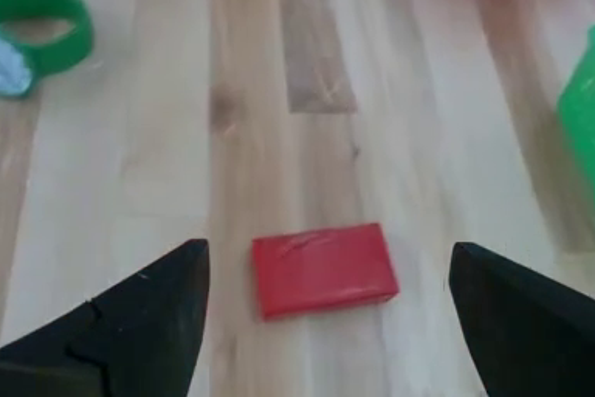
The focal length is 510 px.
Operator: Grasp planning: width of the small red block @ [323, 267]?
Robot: 3.4 centimeters.
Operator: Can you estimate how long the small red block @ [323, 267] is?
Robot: 6.1 centimeters.
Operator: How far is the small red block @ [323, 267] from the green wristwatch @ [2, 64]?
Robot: 18.4 centimeters.
